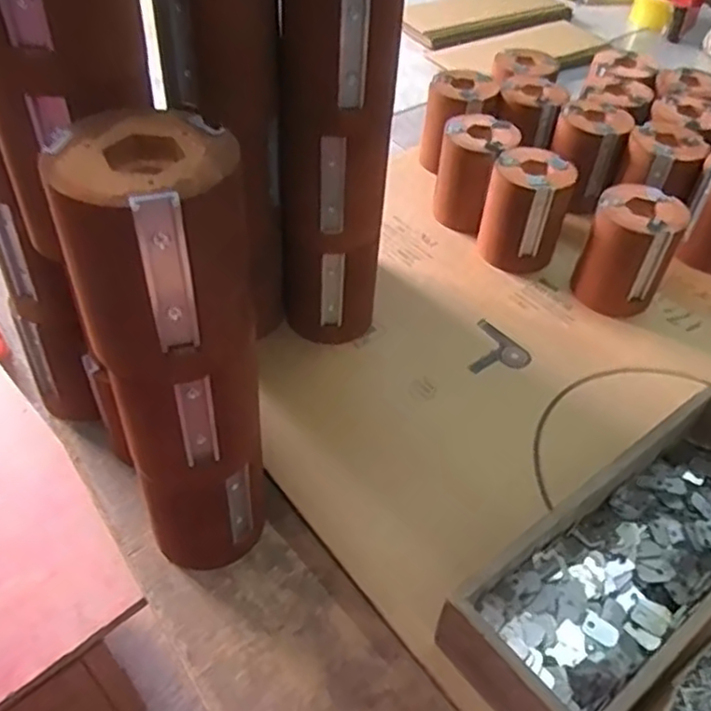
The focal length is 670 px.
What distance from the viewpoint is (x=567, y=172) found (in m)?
0.649

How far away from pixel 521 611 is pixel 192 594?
21.6 cm

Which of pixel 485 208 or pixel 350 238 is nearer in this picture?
pixel 350 238

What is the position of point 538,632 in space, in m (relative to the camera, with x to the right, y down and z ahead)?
(0.106, 0.160, 0.390)

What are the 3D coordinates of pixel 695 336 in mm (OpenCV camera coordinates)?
(322, -18, 637)

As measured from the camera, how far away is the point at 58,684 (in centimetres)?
66.1

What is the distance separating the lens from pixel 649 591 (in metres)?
0.424

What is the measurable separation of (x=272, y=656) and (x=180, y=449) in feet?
0.510

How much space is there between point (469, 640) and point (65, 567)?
19.60 inches

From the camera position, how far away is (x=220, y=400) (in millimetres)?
354

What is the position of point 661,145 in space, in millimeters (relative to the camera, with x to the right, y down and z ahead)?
(310, -213, 683)

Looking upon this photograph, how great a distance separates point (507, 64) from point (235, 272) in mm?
636

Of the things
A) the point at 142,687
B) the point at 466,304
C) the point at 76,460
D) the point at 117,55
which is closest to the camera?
the point at 117,55

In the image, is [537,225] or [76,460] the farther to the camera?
[537,225]

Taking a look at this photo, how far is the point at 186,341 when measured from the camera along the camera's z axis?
1.022 ft

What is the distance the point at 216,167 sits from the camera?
0.275m

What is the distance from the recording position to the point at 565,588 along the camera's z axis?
41.4cm

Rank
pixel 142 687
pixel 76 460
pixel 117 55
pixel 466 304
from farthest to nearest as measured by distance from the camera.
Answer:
1. pixel 142 687
2. pixel 466 304
3. pixel 76 460
4. pixel 117 55

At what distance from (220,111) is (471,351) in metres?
0.294

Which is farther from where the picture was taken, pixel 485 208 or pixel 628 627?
pixel 485 208

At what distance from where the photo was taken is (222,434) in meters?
0.377

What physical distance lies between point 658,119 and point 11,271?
65.0cm

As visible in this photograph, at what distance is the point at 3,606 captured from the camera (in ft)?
2.228
